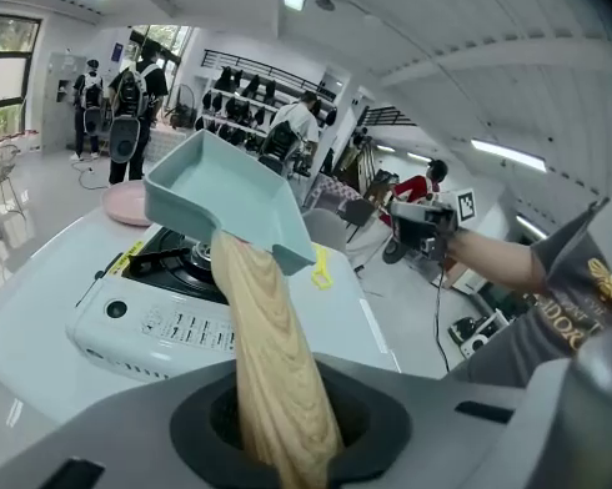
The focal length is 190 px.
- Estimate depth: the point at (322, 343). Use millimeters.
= 348
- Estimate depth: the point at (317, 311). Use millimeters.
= 419
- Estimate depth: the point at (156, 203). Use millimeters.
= 117
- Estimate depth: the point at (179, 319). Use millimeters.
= 176
